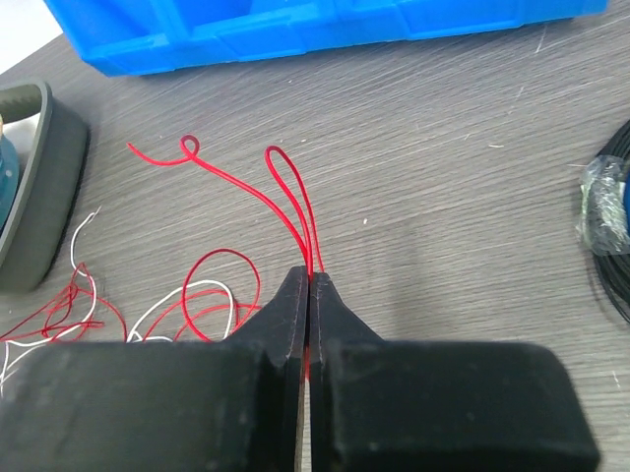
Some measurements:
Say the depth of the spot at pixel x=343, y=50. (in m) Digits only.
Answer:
0.317
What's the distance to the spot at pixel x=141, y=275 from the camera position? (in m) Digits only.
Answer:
0.354
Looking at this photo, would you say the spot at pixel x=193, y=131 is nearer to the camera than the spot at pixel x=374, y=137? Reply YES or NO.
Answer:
NO
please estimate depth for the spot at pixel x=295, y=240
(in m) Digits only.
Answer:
0.289
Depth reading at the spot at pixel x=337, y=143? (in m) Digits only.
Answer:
0.295
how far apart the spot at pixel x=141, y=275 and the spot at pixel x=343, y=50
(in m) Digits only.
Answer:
0.267
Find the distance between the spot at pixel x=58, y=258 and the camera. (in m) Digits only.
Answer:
0.421
